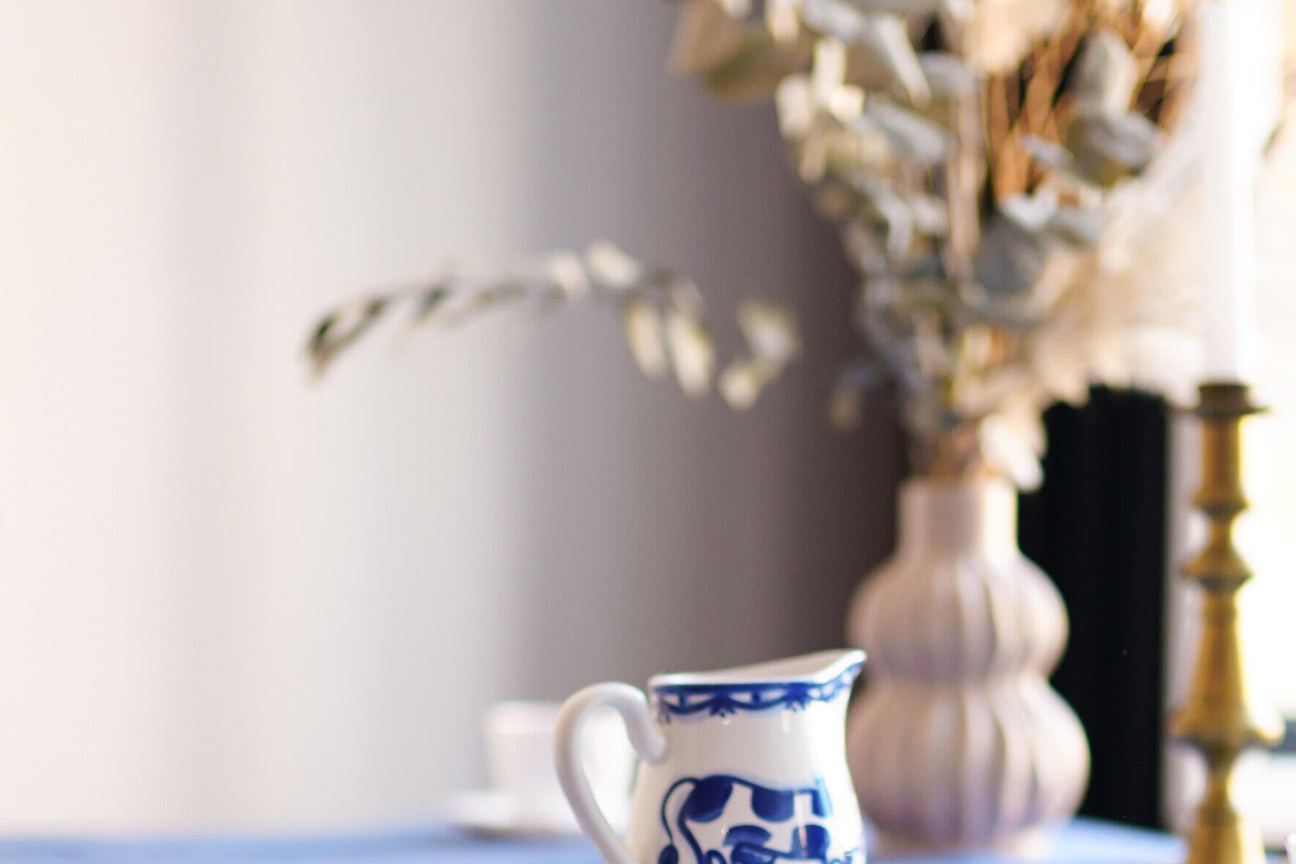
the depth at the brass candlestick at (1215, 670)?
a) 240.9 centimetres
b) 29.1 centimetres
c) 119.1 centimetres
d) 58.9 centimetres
c
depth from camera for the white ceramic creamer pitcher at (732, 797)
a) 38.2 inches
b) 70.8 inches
a
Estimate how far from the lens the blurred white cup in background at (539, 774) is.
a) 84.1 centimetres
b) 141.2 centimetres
b
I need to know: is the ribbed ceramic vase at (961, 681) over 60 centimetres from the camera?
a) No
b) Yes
b
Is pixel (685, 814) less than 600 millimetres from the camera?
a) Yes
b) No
b
